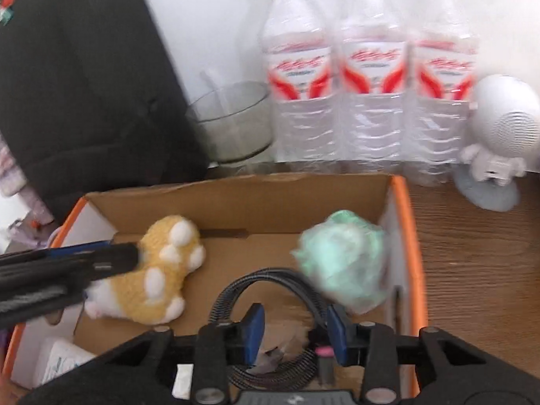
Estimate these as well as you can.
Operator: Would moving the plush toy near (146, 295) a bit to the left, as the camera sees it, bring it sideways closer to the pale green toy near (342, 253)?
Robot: No
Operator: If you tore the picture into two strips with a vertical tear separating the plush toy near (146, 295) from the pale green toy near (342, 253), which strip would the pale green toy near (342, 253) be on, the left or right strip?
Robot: Right
